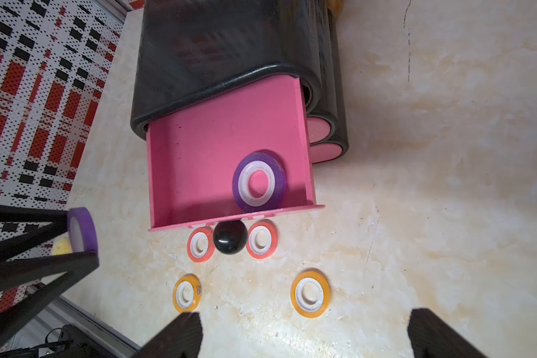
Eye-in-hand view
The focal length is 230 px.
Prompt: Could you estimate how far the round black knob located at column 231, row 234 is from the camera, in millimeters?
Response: 202 mm.

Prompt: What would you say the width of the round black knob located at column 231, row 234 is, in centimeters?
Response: 3.0 cm.

